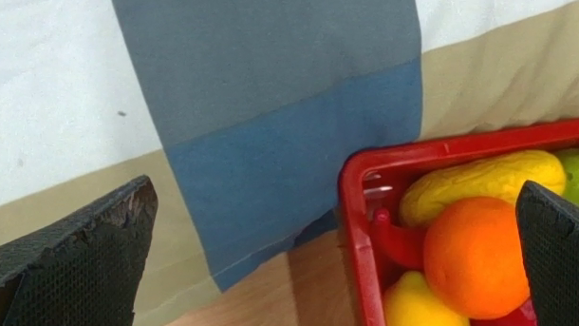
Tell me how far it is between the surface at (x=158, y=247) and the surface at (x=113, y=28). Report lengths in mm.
120
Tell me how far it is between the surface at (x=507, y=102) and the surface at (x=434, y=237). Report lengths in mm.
104
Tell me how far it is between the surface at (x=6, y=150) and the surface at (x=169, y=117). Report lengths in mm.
78
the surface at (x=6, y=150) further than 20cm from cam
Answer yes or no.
yes
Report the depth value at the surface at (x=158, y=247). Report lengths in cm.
35
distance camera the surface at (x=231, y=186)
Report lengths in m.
0.35
